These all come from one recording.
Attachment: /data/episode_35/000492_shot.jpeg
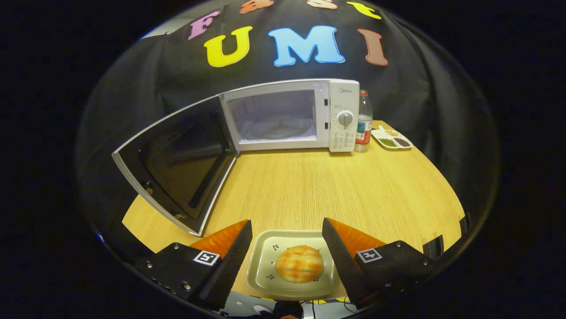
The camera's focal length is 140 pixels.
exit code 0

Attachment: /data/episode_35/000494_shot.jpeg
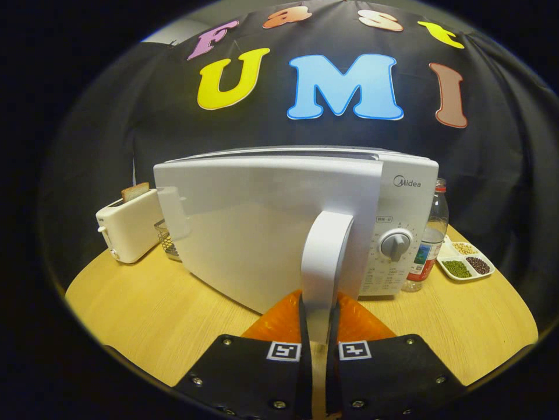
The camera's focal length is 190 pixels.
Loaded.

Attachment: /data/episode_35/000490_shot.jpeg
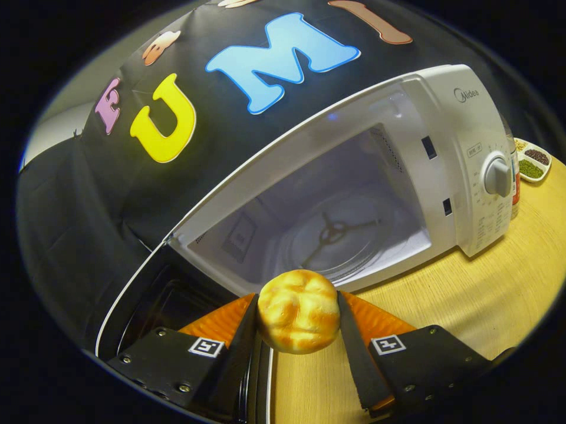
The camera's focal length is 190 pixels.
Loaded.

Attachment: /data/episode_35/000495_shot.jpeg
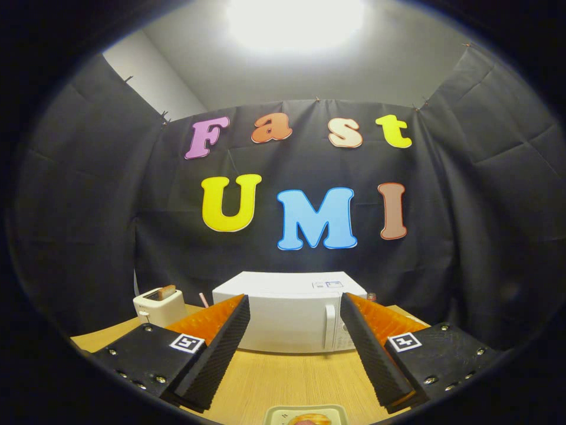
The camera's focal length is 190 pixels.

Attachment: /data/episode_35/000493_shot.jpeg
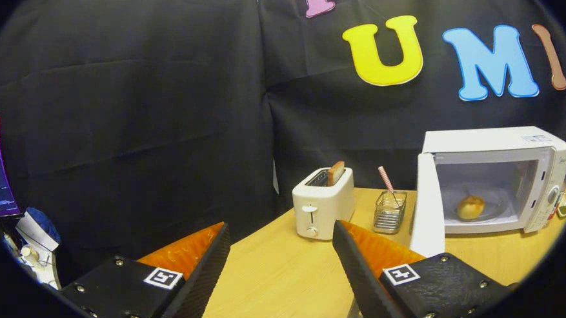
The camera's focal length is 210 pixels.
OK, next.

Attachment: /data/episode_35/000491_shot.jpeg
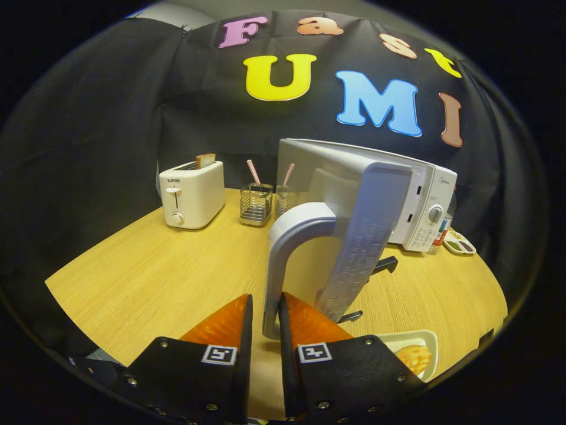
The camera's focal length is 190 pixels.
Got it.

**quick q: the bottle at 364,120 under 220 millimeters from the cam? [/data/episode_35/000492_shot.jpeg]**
No.

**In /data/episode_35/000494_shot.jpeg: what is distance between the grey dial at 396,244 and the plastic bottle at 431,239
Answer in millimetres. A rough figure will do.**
76

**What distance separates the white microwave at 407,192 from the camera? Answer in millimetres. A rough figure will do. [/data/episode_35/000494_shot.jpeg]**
161

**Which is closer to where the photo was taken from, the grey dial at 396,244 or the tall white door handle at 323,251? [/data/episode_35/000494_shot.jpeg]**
tall white door handle

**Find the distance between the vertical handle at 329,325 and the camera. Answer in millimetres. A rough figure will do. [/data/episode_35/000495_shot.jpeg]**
386

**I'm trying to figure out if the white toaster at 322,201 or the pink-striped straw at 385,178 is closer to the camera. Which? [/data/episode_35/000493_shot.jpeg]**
white toaster

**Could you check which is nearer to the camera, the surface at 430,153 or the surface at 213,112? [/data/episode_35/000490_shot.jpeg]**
surface at 430,153

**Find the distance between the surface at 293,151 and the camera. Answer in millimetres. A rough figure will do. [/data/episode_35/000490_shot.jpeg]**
138

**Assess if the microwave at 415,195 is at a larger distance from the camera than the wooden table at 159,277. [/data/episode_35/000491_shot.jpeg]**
Yes.

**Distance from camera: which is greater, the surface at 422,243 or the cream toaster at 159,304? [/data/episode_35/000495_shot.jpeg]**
surface at 422,243

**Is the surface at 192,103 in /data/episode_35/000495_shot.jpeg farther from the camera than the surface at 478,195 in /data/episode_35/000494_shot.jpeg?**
Yes.

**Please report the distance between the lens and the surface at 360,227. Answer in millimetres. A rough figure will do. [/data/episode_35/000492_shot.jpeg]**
218

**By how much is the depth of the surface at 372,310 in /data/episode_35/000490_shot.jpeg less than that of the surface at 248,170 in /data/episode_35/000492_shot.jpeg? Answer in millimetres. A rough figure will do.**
307

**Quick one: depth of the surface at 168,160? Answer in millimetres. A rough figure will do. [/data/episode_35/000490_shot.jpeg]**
563

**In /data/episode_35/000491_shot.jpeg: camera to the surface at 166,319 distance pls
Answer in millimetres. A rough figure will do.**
194

